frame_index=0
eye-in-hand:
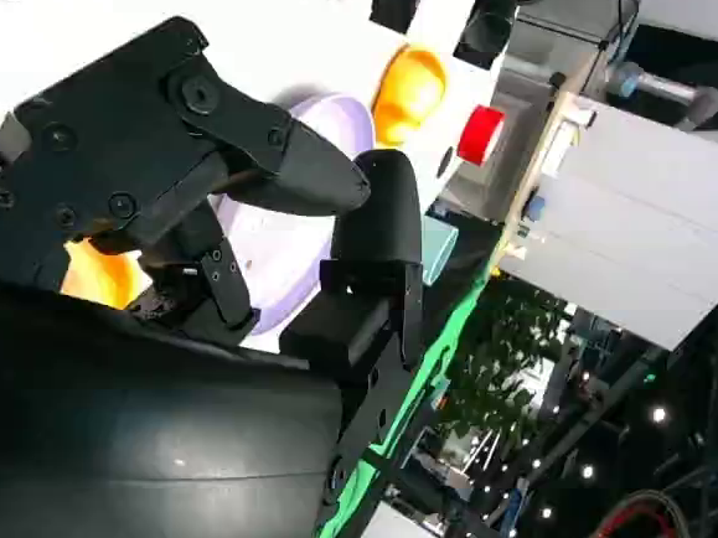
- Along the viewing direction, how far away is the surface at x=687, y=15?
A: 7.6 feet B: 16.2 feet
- A: 7.6 feet
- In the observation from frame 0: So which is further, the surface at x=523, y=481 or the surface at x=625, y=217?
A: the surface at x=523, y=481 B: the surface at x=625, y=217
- A: the surface at x=523, y=481
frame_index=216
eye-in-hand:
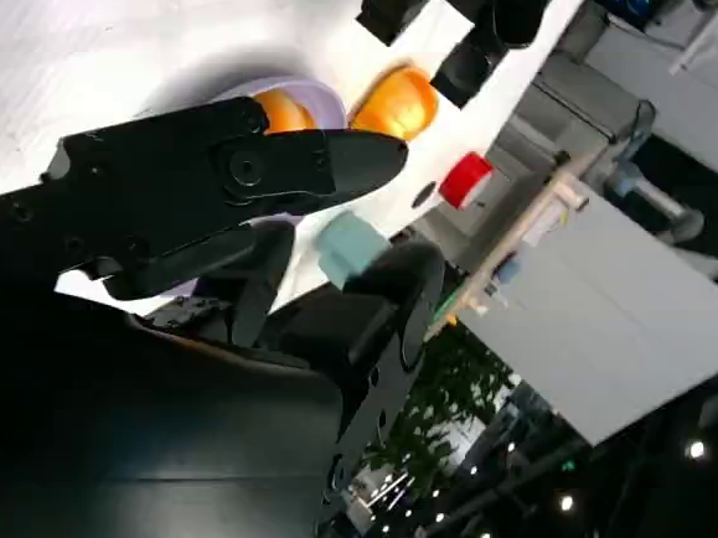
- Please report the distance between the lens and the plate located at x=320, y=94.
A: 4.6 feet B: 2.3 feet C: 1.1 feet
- C: 1.1 feet
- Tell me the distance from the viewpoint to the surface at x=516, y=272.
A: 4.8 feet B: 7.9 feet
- B: 7.9 feet
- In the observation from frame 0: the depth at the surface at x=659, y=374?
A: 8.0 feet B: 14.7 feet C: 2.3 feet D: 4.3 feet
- B: 14.7 feet
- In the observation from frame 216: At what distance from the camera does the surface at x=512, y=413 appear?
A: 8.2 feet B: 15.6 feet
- B: 15.6 feet
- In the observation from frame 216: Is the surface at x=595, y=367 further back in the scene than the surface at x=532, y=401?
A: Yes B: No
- B: No
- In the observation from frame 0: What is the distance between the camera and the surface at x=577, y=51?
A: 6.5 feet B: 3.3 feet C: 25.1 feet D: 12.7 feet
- A: 6.5 feet
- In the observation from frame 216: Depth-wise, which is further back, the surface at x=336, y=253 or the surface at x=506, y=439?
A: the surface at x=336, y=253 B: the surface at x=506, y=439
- B: the surface at x=506, y=439
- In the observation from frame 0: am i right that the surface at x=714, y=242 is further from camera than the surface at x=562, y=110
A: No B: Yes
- B: Yes
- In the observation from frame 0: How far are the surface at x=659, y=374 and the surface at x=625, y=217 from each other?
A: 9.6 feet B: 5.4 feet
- A: 9.6 feet
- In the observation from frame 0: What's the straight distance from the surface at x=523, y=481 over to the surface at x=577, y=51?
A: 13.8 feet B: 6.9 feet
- A: 13.8 feet
